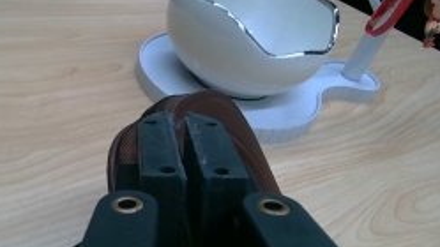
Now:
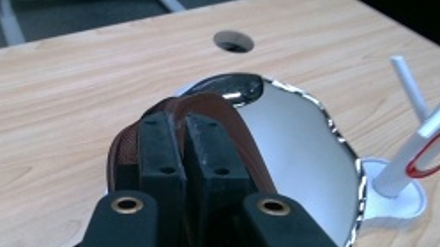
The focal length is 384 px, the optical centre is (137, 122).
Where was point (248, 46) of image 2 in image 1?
hidden
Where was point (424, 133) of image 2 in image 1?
out of view
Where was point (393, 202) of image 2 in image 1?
[356, 83]
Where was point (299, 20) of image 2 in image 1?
out of view
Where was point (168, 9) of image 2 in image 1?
hidden
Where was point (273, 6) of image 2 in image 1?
out of view
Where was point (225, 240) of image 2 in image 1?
on the gripper
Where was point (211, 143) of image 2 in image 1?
on the gripper
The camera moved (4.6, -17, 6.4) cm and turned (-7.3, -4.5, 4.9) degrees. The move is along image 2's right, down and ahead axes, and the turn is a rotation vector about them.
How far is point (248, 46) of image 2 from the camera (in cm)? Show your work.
Same point in image 1: hidden, so can't triangulate
Depth ≈ 46.1 cm
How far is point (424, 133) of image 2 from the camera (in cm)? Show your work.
Same point in image 1: out of view, so can't triangulate
Depth ≈ 21.2 cm
